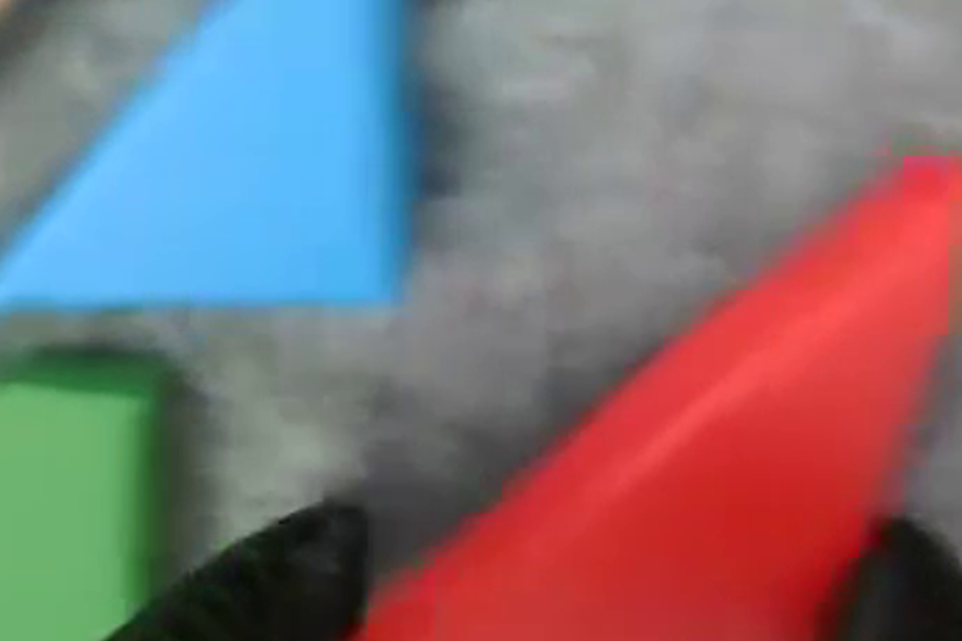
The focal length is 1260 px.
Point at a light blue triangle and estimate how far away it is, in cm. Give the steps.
Pixel: (249, 179)
Edges: (170, 51), (408, 249)
Size in pixels = sqrt((408 - 170)^2 + (249 - 51)^2) = 310 px
Real size ≈ 2.2 cm
Distance from the camera = focal length * real size / size in pixels = 1260 * 2.2 / 310 = 8.9 cm
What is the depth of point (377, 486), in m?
0.112
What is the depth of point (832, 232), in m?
0.097
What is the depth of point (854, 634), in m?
0.101
